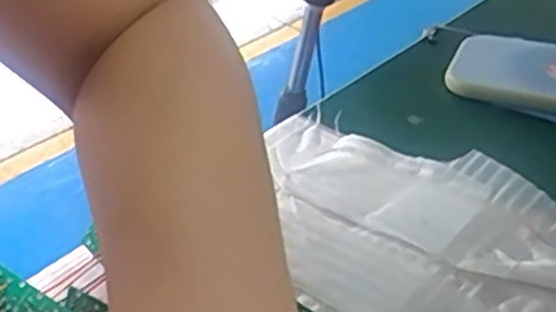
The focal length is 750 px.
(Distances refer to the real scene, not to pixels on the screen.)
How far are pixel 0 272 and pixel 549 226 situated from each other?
0.257 meters

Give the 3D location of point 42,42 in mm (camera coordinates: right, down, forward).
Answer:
(-98, -47, 312)

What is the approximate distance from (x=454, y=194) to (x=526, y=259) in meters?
0.053

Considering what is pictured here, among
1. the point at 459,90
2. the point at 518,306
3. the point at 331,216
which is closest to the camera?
the point at 518,306

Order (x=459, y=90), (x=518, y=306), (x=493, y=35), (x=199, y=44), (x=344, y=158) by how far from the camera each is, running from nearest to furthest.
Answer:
(x=199, y=44)
(x=518, y=306)
(x=344, y=158)
(x=459, y=90)
(x=493, y=35)

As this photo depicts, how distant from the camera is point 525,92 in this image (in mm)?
496

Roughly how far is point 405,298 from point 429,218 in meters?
0.058

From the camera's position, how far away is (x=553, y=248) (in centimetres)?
36.2

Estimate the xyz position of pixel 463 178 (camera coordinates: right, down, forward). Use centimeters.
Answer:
(9.7, 1.2, 39.9)

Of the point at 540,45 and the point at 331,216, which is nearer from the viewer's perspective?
the point at 331,216

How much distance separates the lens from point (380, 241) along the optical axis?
1.195ft

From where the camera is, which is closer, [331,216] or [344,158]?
[331,216]

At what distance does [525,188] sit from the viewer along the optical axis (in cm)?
39.0

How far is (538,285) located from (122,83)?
0.682ft

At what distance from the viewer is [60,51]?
1.030ft

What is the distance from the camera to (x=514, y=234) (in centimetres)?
37.1

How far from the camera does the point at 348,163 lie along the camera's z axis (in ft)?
1.365

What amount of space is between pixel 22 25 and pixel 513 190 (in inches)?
9.87

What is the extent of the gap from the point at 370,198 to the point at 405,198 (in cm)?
1.8

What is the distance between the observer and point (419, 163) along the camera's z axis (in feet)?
1.346

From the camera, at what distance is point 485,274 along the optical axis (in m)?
0.349

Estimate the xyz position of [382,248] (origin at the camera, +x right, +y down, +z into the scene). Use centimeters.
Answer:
(5.0, 4.4, 36.0)

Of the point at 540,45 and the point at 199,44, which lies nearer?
the point at 199,44
